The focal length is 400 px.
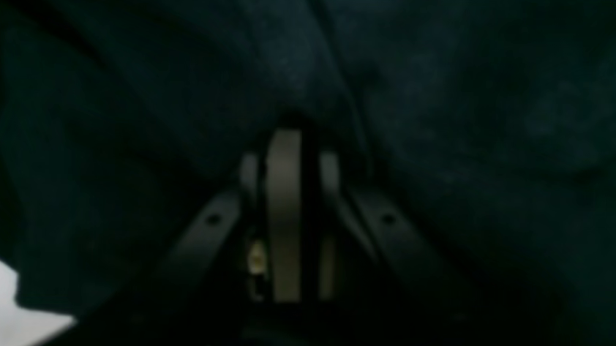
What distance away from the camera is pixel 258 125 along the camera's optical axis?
120mm

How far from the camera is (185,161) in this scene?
0.417 ft

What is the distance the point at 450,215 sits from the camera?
11.1 cm

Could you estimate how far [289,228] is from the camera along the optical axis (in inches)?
3.67

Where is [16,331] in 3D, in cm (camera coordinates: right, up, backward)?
(-12.6, -6.9, -16.9)

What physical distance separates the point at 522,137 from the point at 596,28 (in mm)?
30

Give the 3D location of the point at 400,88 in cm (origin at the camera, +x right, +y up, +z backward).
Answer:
(2.5, 2.3, -10.8)

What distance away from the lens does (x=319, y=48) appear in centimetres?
11.0

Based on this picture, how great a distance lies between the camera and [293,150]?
97 millimetres

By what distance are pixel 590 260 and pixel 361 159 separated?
0.064 metres

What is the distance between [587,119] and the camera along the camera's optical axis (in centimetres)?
10.0

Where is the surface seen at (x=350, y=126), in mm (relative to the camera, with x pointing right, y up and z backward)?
(12, 13, -111)

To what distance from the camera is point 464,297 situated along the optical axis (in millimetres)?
62

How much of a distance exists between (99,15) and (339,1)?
0.240 feet

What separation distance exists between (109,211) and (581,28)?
14.4 centimetres

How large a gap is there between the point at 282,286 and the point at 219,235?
2.7 centimetres

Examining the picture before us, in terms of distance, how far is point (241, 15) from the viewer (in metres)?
0.114

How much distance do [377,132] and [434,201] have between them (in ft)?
0.082
